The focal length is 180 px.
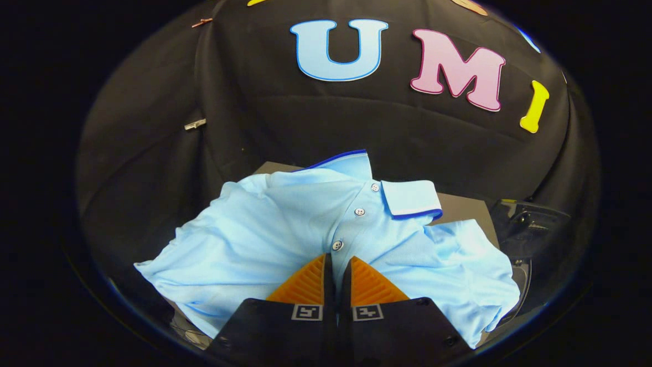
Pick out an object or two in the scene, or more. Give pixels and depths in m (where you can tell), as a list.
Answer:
- grey counter (464,208): 0.211 m
- light blue polo shirt (270,238)

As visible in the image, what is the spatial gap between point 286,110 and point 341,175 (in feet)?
1.892

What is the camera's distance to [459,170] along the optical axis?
64.5cm

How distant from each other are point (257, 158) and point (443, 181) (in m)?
0.905

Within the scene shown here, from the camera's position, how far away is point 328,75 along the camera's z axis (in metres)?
0.522

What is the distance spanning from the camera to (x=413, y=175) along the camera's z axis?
2.408 ft

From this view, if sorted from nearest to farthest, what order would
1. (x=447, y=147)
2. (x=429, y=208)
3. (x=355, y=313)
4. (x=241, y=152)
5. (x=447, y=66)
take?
(x=355, y=313), (x=429, y=208), (x=447, y=66), (x=447, y=147), (x=241, y=152)

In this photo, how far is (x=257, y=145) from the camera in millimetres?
808

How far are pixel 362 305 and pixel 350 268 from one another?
42 mm

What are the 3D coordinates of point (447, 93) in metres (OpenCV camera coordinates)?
(0.415, -0.366, 0.453)

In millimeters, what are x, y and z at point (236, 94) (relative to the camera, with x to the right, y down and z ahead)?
(-401, -439, 631)

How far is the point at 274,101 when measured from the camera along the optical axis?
631 mm

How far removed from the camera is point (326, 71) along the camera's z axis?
1.680ft

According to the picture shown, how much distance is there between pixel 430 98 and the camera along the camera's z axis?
0.492 m

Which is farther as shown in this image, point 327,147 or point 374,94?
point 327,147

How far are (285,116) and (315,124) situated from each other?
5.05 inches

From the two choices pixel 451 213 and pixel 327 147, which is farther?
pixel 327 147

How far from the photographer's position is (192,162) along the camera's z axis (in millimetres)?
710
